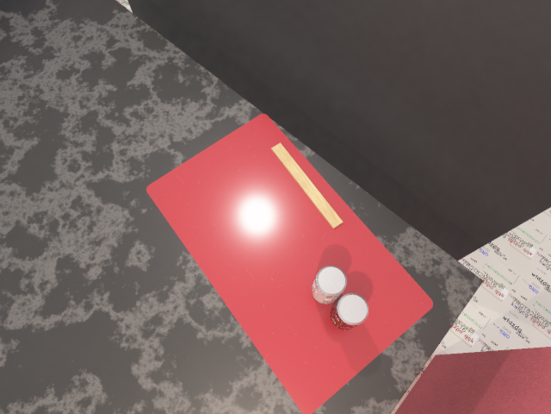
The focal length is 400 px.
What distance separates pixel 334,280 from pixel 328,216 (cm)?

22.2

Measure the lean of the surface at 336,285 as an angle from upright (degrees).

90

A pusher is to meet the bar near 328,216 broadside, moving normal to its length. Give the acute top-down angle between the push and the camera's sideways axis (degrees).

35

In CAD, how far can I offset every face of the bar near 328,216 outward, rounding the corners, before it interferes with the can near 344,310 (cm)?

18.3

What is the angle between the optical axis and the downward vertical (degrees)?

22

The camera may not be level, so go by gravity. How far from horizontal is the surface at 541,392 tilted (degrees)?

90

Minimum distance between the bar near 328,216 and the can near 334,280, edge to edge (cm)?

12.6

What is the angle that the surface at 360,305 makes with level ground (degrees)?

1

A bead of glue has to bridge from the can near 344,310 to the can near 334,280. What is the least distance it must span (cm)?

0.7

